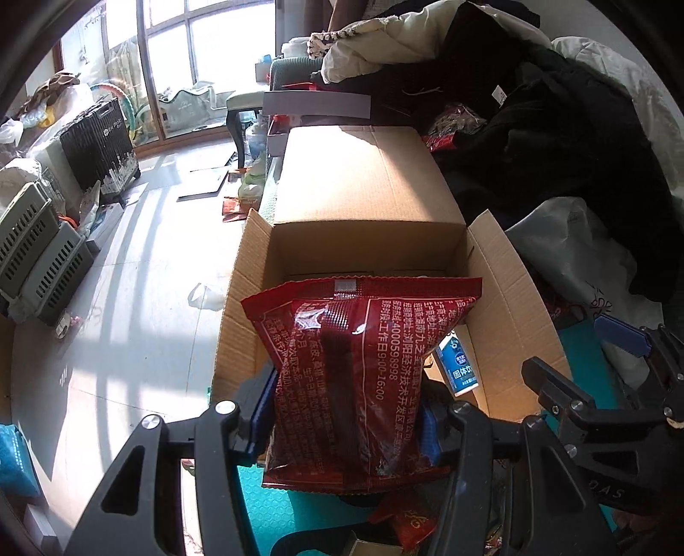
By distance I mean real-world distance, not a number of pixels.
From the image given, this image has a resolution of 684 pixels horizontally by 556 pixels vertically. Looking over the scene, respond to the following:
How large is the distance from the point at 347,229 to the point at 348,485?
0.826ft

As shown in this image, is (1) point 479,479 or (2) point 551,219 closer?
(1) point 479,479

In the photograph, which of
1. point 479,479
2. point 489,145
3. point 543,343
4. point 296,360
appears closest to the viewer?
point 479,479

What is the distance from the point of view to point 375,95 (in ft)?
1.43

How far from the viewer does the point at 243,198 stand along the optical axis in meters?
1.02

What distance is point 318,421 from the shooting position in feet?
0.29

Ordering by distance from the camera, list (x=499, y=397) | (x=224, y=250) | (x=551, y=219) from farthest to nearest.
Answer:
1. (x=224, y=250)
2. (x=551, y=219)
3. (x=499, y=397)

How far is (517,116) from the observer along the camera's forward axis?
21.8cm

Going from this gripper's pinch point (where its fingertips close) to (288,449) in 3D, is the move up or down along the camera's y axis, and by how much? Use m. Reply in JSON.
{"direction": "down", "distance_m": 0.031}

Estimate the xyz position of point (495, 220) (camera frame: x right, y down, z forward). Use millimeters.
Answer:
(171, -76, 248)

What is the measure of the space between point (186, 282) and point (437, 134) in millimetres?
881

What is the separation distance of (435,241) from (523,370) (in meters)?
0.22

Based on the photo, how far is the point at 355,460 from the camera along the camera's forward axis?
8.8 centimetres

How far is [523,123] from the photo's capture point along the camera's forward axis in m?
0.22

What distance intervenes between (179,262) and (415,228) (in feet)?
2.99

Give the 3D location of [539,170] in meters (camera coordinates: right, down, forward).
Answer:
(0.248, -0.149, 0.234)

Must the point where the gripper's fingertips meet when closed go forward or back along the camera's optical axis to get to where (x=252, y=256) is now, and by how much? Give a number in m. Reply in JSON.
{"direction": "forward", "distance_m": 0.093}

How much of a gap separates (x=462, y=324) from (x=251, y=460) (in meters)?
0.30

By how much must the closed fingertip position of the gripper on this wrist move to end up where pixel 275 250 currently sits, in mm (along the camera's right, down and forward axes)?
(-73, -78, 155)

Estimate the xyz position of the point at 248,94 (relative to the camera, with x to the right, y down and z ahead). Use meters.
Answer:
(-0.400, -0.838, 0.850)

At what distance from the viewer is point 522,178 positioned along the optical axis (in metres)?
0.26

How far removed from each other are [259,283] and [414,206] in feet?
0.66

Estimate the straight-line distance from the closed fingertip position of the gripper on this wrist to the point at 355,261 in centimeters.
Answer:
21.0

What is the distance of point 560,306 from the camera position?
1.024 feet

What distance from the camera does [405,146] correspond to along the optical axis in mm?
368

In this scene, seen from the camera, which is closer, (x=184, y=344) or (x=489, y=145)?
(x=489, y=145)

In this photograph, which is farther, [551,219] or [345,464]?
[551,219]
